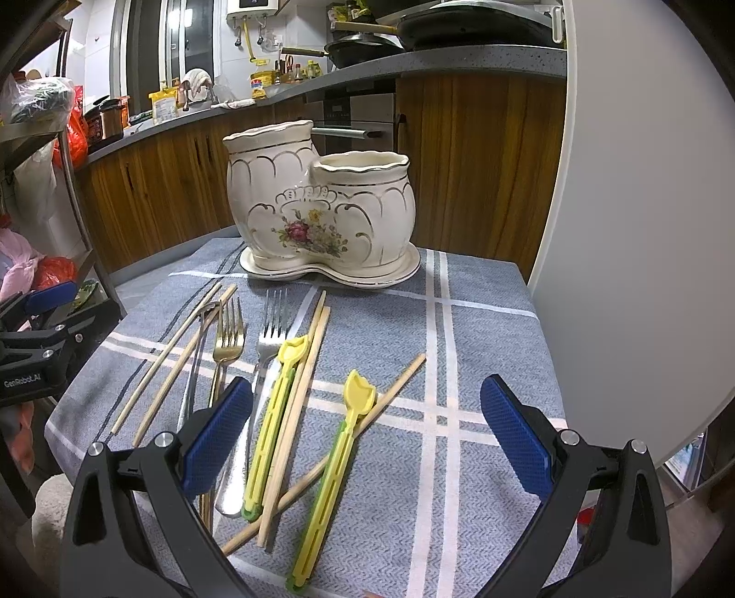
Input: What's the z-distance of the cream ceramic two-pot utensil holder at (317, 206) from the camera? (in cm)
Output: 21.3 cm
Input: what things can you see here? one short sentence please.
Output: there are forks, chopsticks, yellow and green plastic utensils and a floral ceramic holder on a checked cloth, with pans and wooden cabinets behind.
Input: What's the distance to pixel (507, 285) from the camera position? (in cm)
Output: 26.9 cm
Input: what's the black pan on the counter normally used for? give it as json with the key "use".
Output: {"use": "cooking or frying food"}
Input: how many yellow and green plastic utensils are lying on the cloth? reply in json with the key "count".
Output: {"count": 2}
